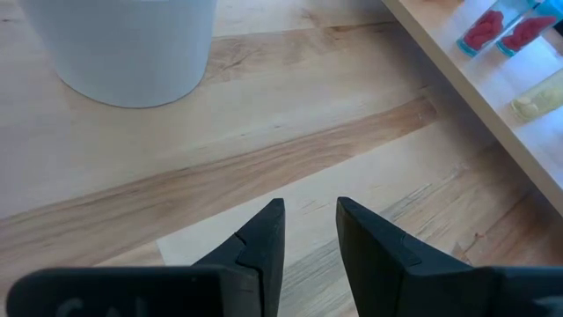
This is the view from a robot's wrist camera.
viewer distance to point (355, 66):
26.1 cm.
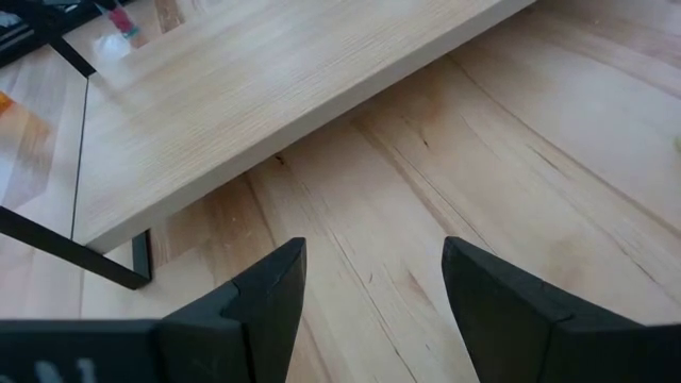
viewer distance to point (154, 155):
19.7 cm.
